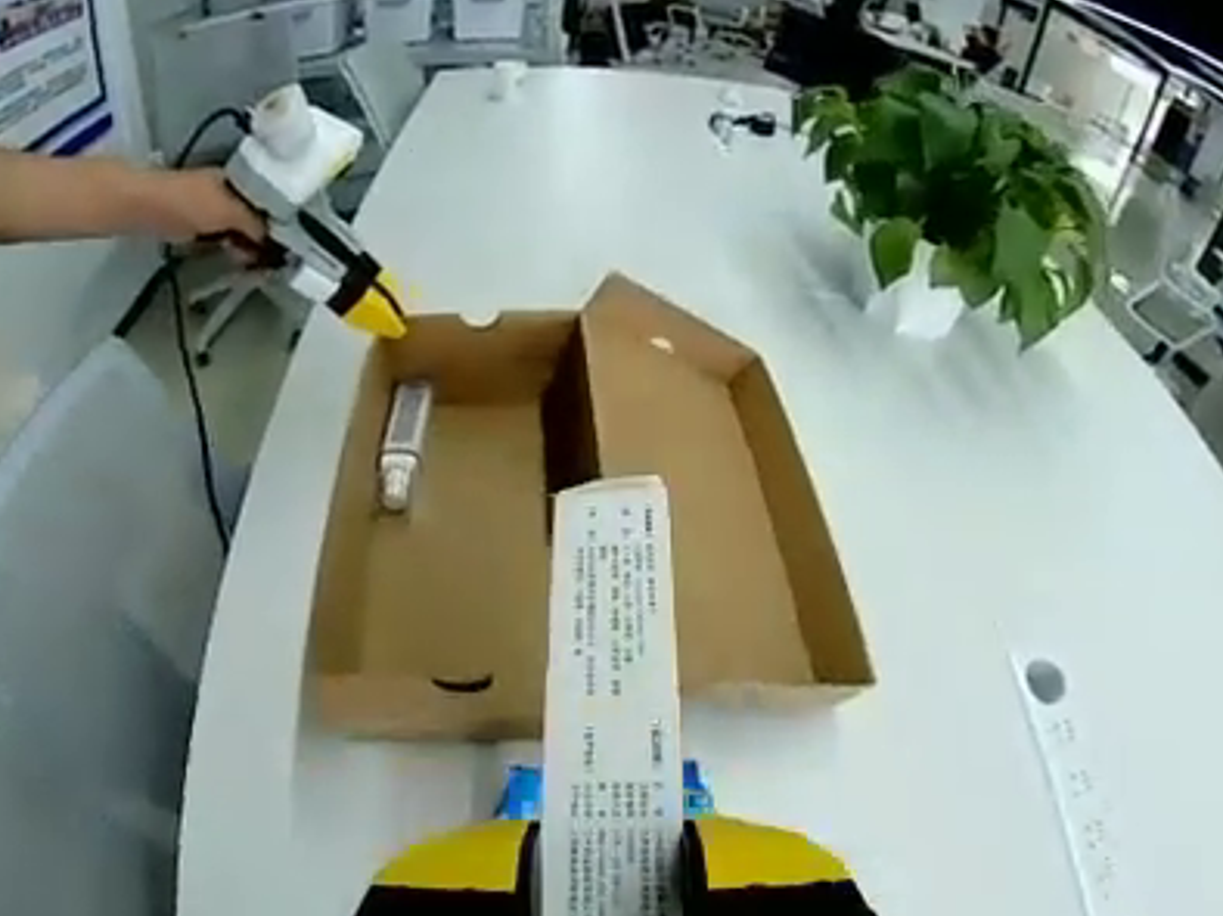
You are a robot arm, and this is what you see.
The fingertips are 231 millimeters off the tabletop.
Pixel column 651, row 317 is 83 millimeters above the tabletop.
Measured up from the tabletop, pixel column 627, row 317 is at 84 millimeters.
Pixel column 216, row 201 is 210 millimeters above the tabletop.
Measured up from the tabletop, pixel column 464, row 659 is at 0 millimeters.
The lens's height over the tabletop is 364 millimeters.
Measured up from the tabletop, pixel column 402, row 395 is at 32 millimeters.
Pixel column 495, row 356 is 53 millimeters above the tabletop.
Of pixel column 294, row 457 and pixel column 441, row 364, pixel column 441, row 364 is higher.
